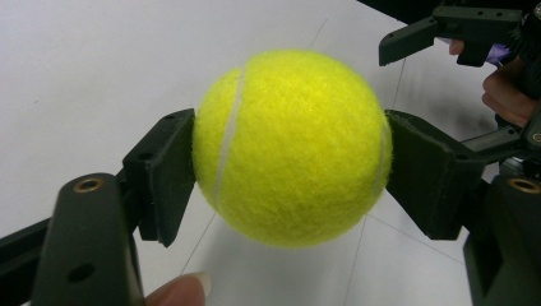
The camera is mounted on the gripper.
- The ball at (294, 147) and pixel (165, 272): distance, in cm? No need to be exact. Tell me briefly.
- Estimated: 12 cm.
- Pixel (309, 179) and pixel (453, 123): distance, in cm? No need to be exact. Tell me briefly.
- Estimated: 26 cm.
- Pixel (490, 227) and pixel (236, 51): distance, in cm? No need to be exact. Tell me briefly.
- Estimated: 22 cm.
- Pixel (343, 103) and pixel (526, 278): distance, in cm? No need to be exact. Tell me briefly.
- Estimated: 5 cm.
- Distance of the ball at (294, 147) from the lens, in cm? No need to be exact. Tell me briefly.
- Around 7 cm.
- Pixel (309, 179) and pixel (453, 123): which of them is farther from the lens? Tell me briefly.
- Pixel (453, 123) is the more distant one.
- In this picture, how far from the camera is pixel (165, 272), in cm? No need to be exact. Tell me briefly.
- About 15 cm from the camera.
